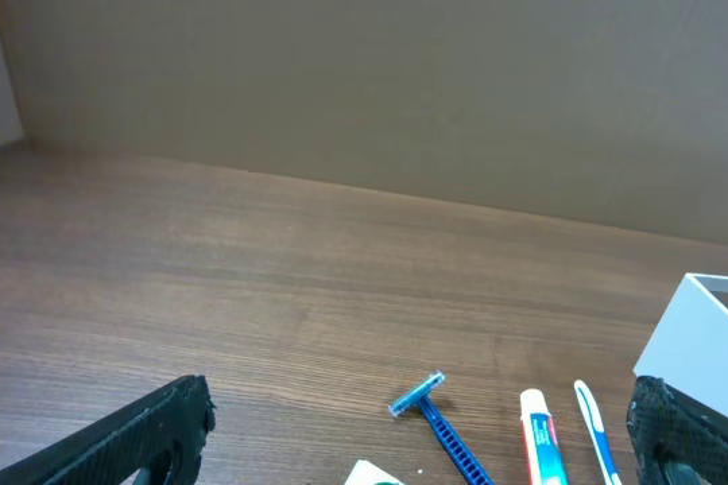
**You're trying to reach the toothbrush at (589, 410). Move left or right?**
right

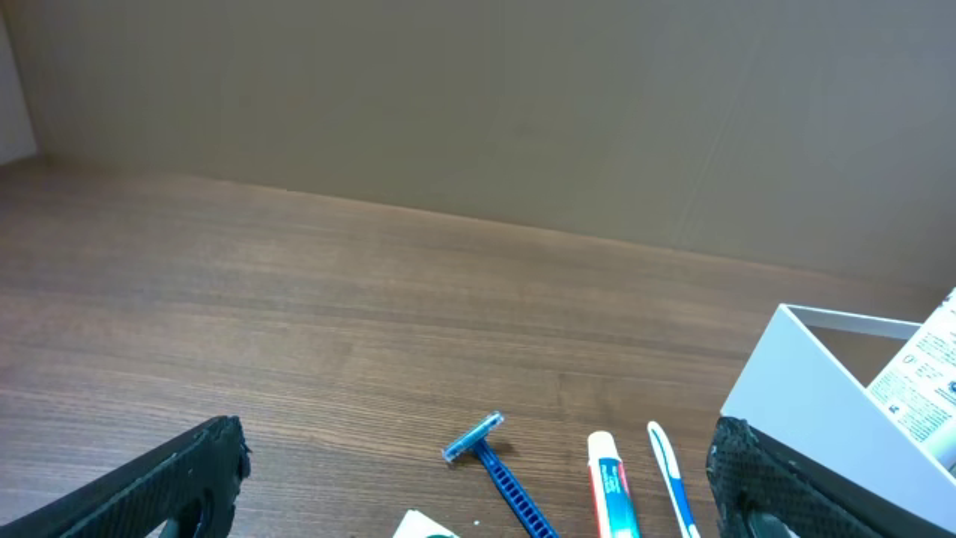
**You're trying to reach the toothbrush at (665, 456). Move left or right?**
right

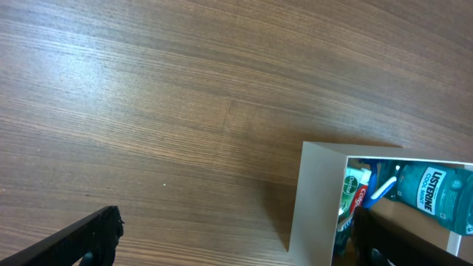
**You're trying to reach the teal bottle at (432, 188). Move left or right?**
right

